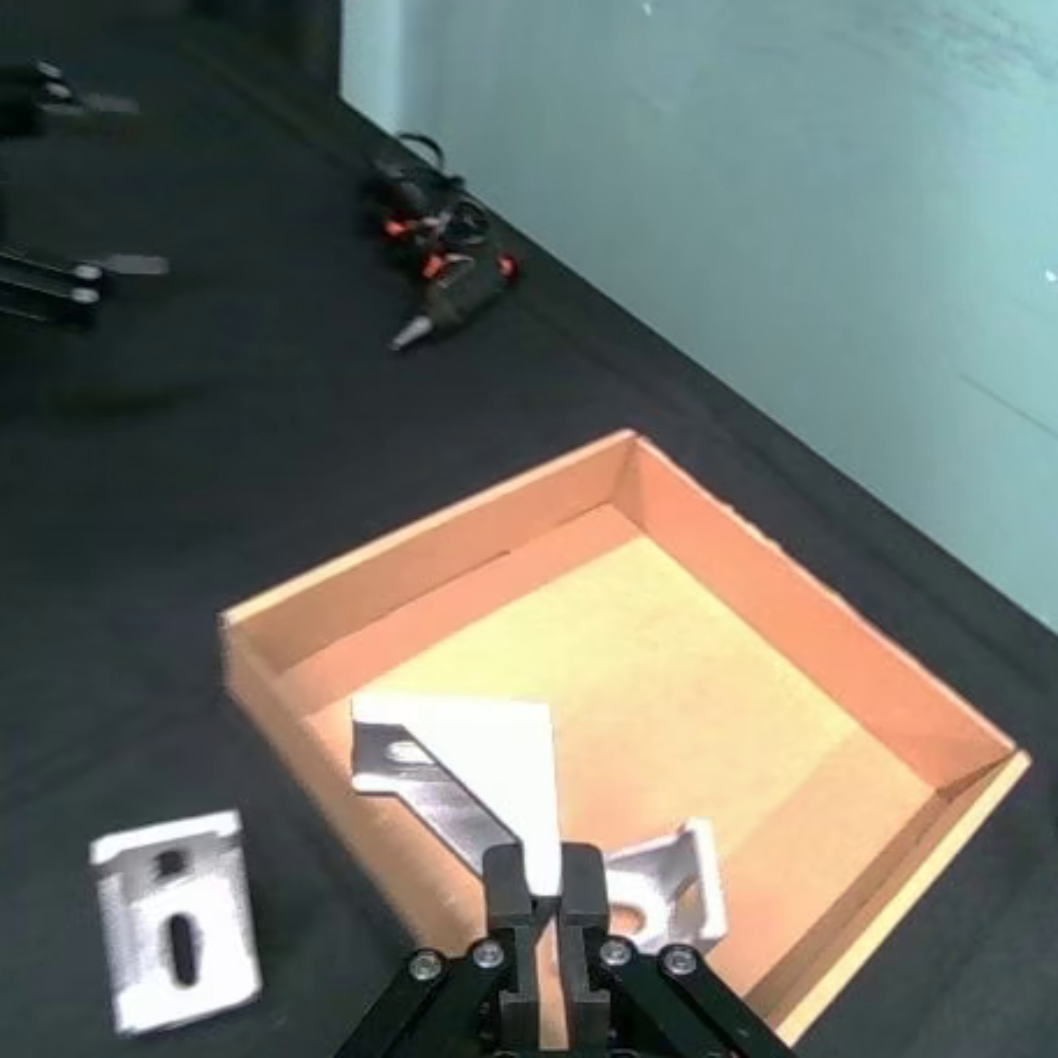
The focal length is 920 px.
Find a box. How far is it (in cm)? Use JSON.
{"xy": [713, 685], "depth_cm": 36.3}
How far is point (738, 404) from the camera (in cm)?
50.2
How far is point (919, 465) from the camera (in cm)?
73.3
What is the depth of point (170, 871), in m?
0.256
